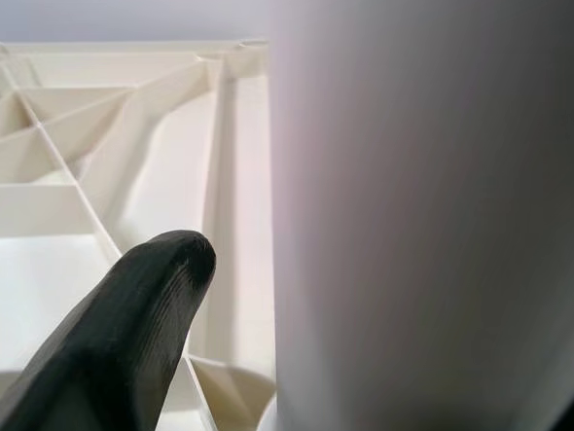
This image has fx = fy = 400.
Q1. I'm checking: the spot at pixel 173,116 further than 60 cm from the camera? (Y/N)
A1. N

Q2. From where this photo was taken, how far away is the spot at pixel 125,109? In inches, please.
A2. Estimated at 11.5 in.

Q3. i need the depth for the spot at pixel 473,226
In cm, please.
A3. Approximately 6.5 cm.

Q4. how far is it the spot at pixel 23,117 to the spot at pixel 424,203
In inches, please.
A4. 13.4 in

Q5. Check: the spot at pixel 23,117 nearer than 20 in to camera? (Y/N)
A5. Y

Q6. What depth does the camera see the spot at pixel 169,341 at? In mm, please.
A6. That's 72 mm.

